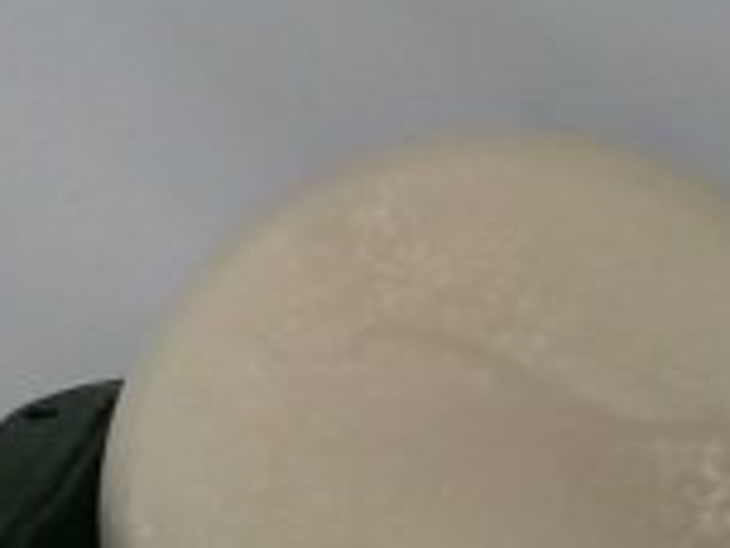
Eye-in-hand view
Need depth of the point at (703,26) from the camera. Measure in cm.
Roughly 13.5 centimeters.

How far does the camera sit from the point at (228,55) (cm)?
Roughly 13.9 centimeters.

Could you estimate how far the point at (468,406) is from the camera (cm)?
Roughly 7.0 centimeters.

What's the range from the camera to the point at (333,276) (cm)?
Roughly 7.7 centimeters.

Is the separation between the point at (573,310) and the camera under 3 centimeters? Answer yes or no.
No.

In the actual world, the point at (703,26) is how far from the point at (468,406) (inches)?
Roughly 3.3 inches.

